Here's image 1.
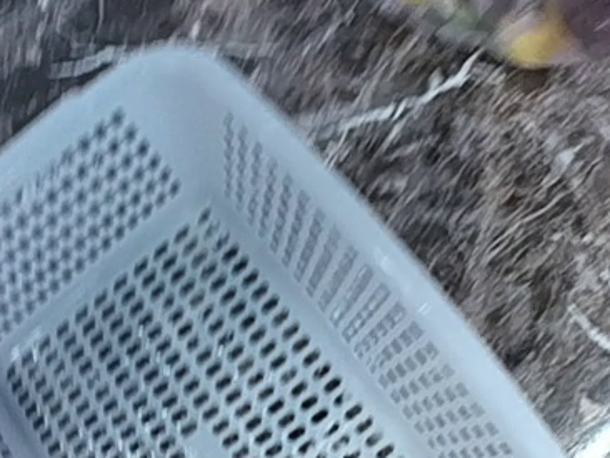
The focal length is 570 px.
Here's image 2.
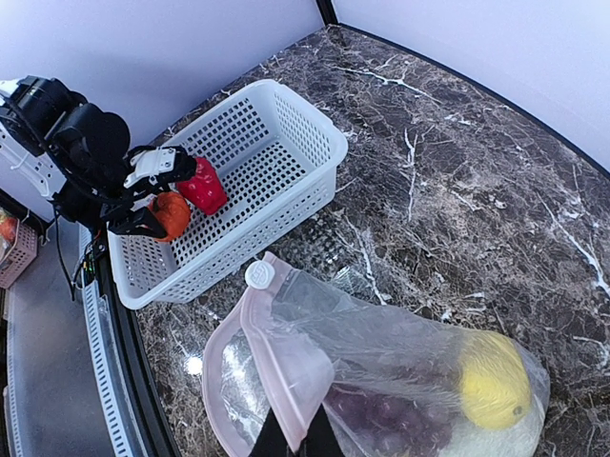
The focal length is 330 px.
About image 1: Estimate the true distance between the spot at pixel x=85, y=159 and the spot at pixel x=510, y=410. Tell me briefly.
224 mm or so.
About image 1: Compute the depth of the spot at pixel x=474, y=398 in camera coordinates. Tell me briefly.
The depth is 213 mm.
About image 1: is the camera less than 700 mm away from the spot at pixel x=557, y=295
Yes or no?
yes
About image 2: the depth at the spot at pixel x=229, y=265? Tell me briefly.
Around 428 mm.
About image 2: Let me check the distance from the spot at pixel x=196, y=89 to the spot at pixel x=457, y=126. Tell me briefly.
About 626 mm, straight-line.
